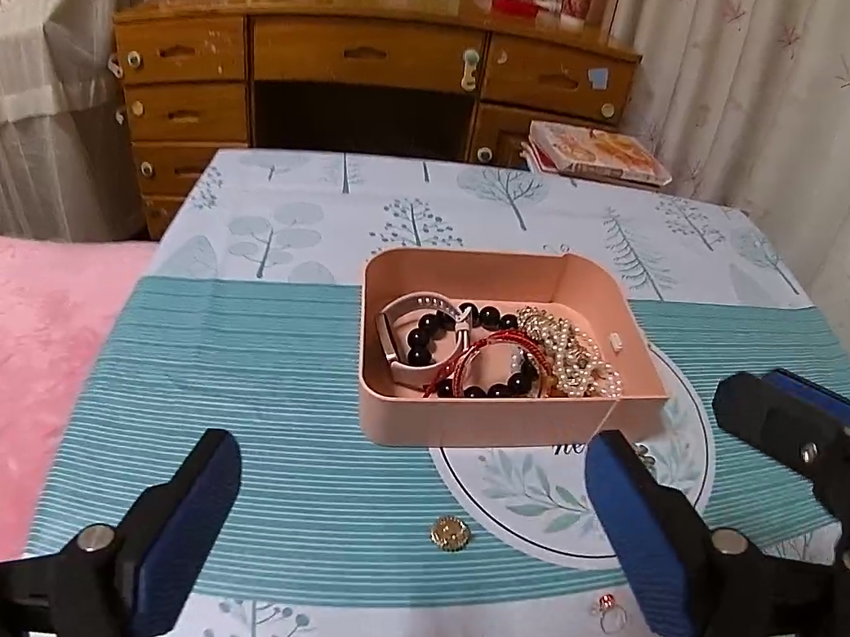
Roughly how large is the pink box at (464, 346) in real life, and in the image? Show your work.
True size ≈ 18.2 cm
Edges: (360, 346), (648, 348)
Size in pixels = √((648 - 360)² + (348 - 346)²) = 288 px
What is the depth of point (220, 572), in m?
0.212
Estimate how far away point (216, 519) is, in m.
0.094
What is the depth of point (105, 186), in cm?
112.6
